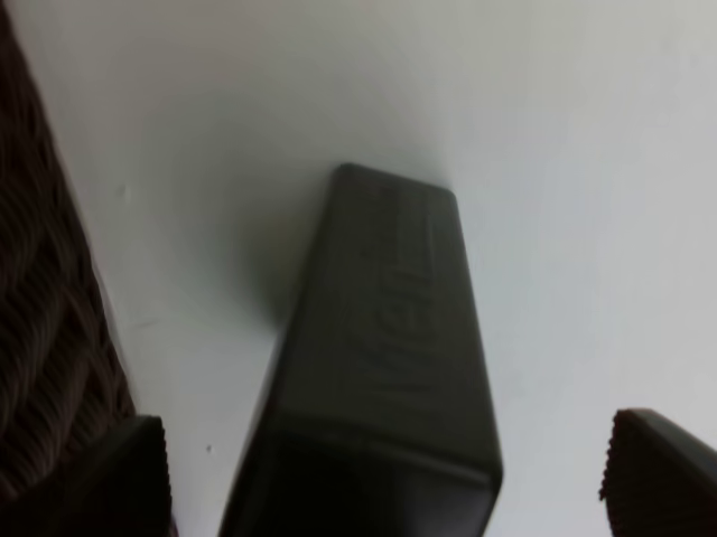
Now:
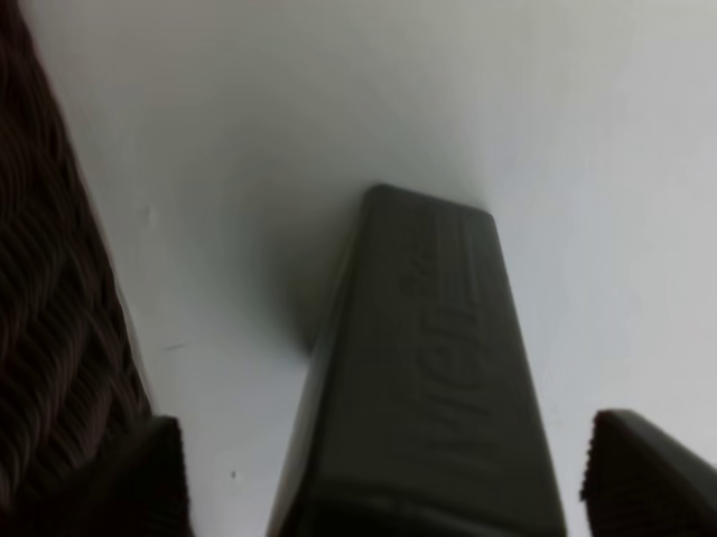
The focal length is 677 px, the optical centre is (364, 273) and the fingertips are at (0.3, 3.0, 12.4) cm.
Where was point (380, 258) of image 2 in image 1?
[343, 229]
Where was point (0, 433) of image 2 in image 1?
out of view
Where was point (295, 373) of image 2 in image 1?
[263, 343]
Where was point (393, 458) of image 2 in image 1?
[345, 397]
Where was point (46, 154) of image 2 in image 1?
[24, 133]
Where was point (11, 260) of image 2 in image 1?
out of view
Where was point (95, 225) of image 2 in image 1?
[72, 204]
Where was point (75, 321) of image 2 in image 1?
[52, 293]
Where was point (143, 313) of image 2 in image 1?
[120, 291]
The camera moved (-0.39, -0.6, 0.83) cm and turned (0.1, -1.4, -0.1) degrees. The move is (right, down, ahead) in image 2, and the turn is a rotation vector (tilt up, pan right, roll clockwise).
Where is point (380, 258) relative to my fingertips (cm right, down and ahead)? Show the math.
Same point in image 1: (343, 229)
Lens distortion: small
With the camera's turn undone = (343, 229) rotated by (-0.1, 1.4, 0.1) degrees = (360, 230)
Parallax in y = 230 - 258 = -28 px
Pixels from centre = 230 - 273 = -43 px
Depth = (focal length * move down - pixels from centre * move ahead) / parallax = (677 * (-0.6) - (-43) * 0.83) / (-28) = (-406.2 - (-35.69)) / (-28) = -370.51 / (-28) = 13.2 cm
Right of the camera = (x - centre x) * depth / focal length = (380 - 364) * 13.2 / 677 = 0.3 cm
Down from the camera = (y - centre y) * depth / focal length = (258 - 273) * 13.2 / 677 = -0.3 cm
Offset = (right, down, depth) - fingertips = (0.3, -0.3, 13.2) - (0.3, 3.0, 12.4) = (0.0, -3.3, 0.8) cm
Between the fingers? no
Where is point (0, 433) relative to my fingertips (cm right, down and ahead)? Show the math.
Same point in image 1: out of view, so can't triangulate
Depth: about 12.7 cm
Right of the camera = (x - centre x) * depth / focal length = (0 - 364) * 12.7 / 677 = -6.8 cm
Down from the camera = (y - centre y) * depth / focal length = (433 - 273) * 12.7 / 677 = 3.0 cm
Offset = (right, down, depth) - fingertips = (-6.8, 3.0, 12.7) - (0.3, 3.0, 12.4) = (-7.1, 0.0, 0.3) cm
Between the fingers? no
